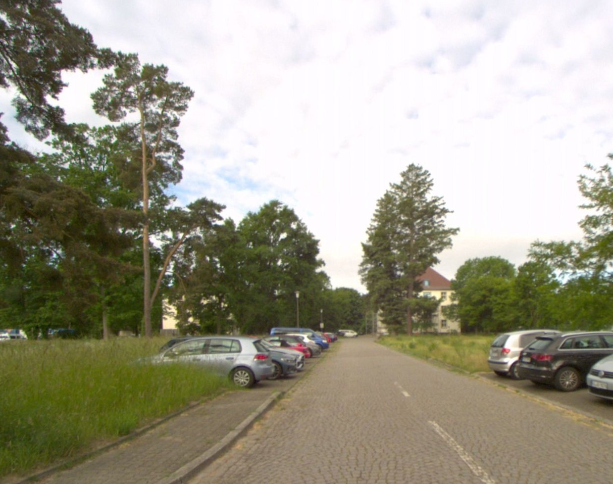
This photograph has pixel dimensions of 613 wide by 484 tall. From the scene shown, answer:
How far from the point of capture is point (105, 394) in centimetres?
731

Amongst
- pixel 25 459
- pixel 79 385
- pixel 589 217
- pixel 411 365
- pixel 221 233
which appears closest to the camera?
pixel 25 459

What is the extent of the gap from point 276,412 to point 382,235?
229 feet

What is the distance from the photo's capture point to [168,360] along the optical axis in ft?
32.1

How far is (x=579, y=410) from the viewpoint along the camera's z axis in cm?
809

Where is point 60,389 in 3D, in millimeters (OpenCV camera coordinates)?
(-3281, 2016, 6360)

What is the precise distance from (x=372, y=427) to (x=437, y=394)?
4.01 meters

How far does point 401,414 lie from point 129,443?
15.6 ft

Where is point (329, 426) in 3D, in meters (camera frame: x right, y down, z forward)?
(0.41, 3.25, 7.56)

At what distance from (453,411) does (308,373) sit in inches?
406

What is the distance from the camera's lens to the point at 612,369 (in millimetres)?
7724

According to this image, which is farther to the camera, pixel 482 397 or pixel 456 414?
pixel 482 397

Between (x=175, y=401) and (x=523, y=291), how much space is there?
2658 inches

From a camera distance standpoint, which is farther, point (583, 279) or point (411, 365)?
point (411, 365)

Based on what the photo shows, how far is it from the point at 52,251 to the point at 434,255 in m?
62.5

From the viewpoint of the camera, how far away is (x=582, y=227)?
50.9 ft

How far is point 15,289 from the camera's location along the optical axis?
7822 centimetres

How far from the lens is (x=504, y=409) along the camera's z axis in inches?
332

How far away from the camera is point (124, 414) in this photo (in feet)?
23.7

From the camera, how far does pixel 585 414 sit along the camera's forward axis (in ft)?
25.5

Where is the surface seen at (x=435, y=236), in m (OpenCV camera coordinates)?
(21.17, -0.98, 72.62)

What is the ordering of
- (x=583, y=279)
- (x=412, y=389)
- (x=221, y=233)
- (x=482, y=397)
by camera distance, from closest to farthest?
(x=482, y=397), (x=412, y=389), (x=583, y=279), (x=221, y=233)

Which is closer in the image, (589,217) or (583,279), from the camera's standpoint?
(583,279)
